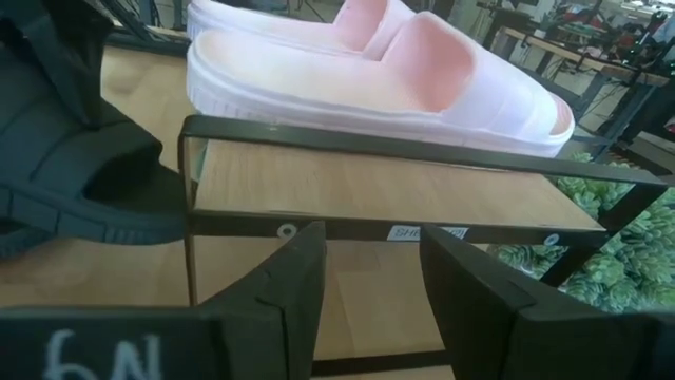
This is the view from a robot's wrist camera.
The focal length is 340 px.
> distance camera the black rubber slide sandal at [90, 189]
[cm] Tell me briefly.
I'd say 17.9 centimeters.
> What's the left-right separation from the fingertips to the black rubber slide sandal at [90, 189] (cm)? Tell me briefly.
It's 14.1 centimeters left.
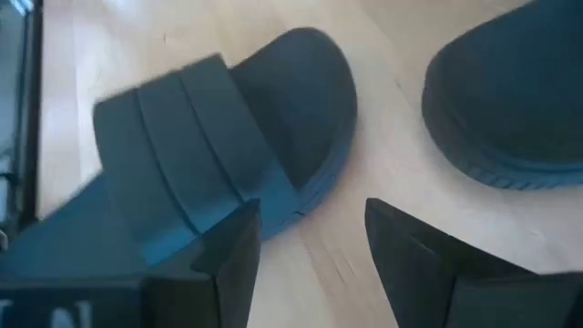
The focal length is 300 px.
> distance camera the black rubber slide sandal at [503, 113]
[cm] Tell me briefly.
I'd say 11.3 centimeters.
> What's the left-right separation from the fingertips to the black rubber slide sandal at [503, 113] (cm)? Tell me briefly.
It's 7.3 centimeters right.
